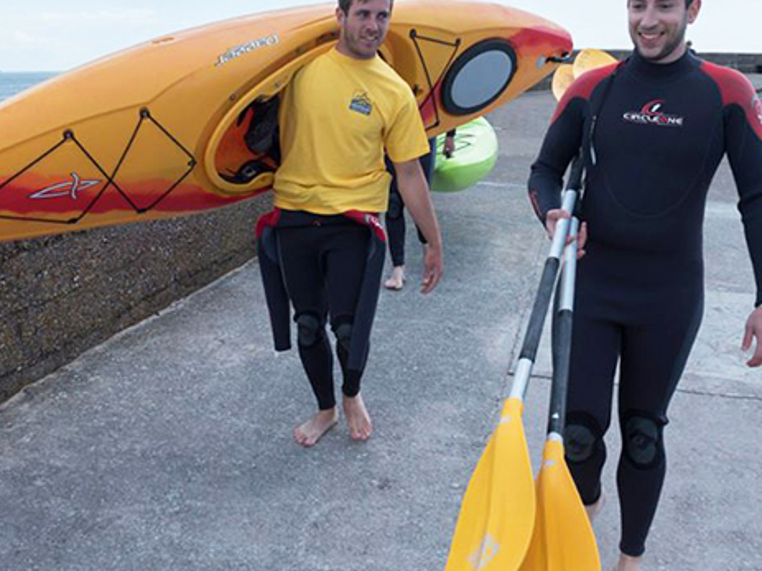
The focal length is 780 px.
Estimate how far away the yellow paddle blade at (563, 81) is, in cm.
513.5
